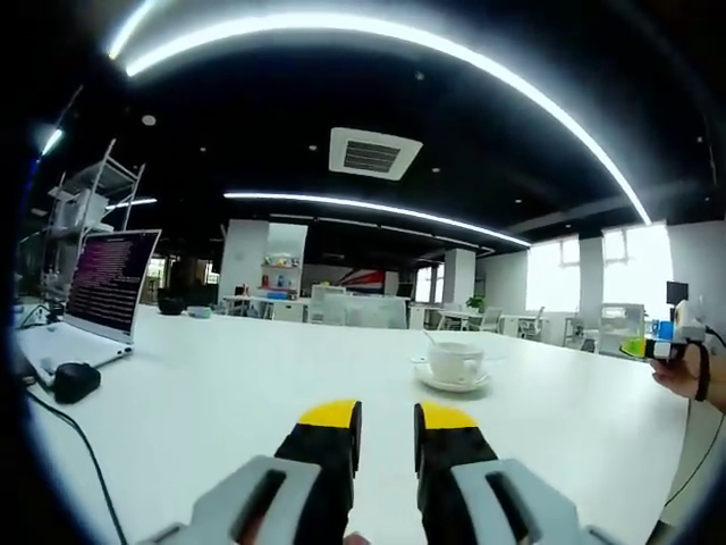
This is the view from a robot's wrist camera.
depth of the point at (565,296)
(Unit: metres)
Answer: 3.848 metres.
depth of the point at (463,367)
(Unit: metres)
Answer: 0.354 metres.
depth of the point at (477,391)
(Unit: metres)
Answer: 0.370 metres.
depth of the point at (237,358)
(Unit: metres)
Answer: 0.409 metres.
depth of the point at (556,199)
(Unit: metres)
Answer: 2.766 metres.
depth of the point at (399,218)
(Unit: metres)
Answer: 4.709 metres.
